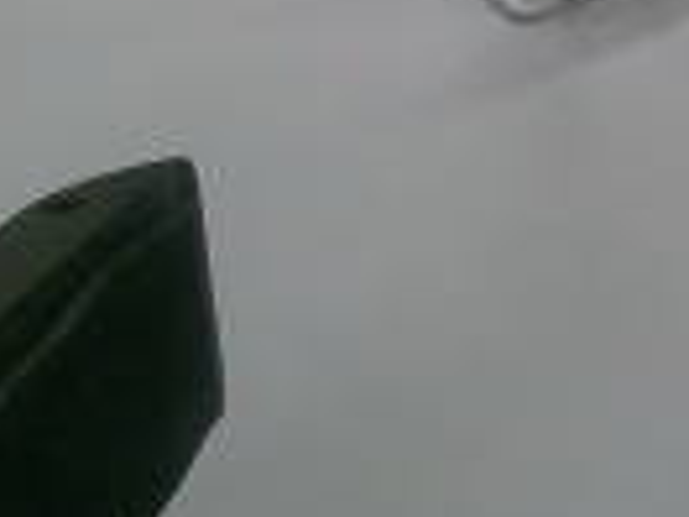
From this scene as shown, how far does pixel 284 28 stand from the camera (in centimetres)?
31.3

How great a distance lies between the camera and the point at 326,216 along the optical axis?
25.8cm

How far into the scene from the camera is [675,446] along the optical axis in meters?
0.199

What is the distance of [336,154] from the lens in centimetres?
27.2

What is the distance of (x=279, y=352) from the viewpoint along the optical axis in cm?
23.1

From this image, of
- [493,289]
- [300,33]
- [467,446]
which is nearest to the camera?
[467,446]

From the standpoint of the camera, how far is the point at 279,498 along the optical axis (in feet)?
0.681

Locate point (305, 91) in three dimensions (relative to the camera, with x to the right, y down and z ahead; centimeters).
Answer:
(-0.9, -4.2, 29.1)

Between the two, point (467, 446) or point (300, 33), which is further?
point (300, 33)

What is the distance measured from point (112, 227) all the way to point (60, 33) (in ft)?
0.838

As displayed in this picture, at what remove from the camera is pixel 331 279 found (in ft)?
0.798

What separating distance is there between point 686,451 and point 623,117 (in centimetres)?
9.6

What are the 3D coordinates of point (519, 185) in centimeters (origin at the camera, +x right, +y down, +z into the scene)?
(3.9, -1.6, 25.4)

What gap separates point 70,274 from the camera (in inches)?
3.10

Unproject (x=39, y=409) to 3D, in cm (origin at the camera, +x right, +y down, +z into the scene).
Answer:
(-1.7, 0.9, 7.4)

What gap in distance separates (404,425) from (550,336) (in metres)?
0.033

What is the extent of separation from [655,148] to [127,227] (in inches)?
7.63

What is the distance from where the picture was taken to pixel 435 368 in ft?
0.726

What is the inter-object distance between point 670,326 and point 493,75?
0.094m

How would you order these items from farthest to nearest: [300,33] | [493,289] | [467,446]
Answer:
[300,33] > [493,289] > [467,446]

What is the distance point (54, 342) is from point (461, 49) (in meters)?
0.233
